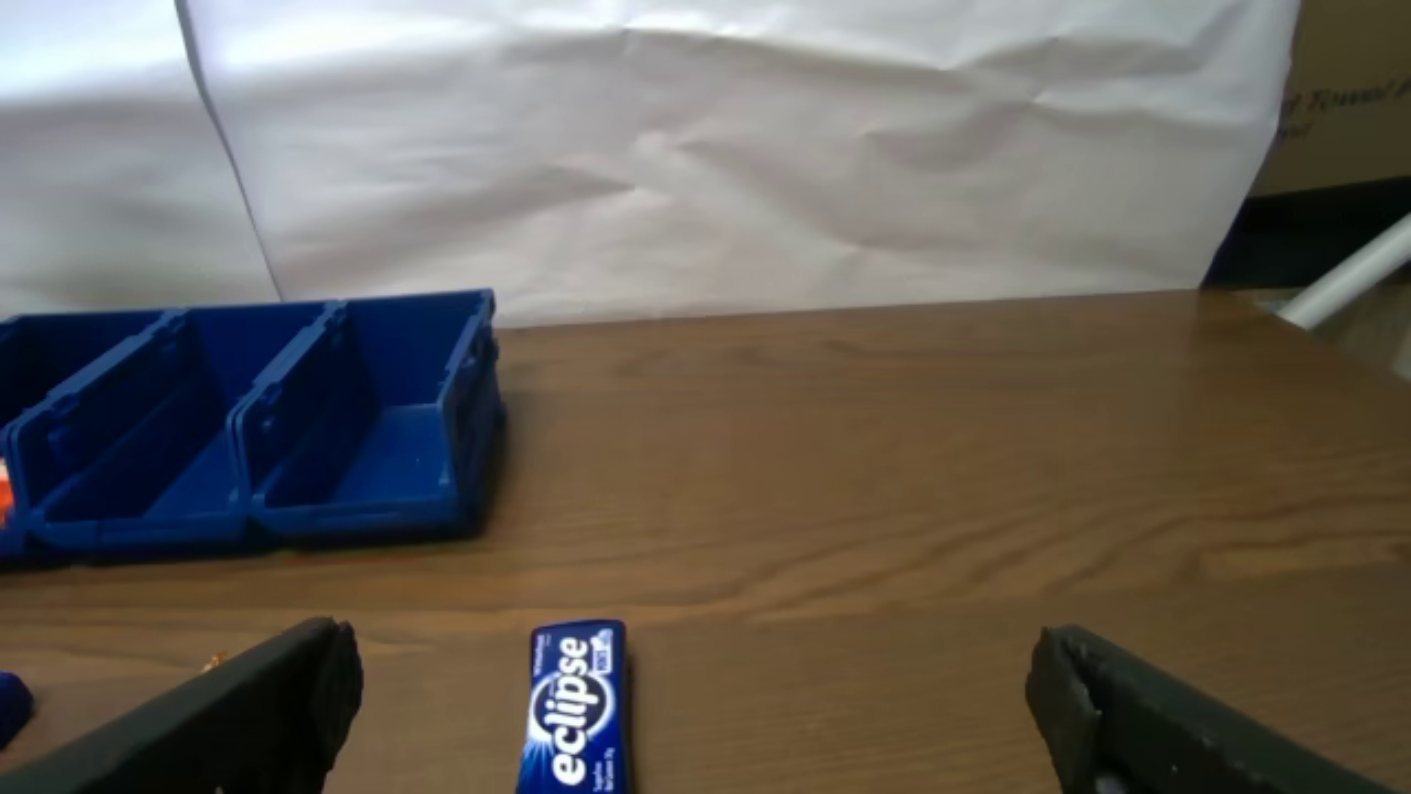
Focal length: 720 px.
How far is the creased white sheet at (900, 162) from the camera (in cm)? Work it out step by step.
Physical size ~ 80.0 cm
Endpoints: (239, 162), (1259, 162)
Apparent size = 1259 - 239 = 1020 px
Distance = focal length * physical size / apparent size = 720 * 80.0 / 1020 = 56.5 cm
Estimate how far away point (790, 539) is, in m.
0.371
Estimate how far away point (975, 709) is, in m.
0.281
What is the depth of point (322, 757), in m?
0.088
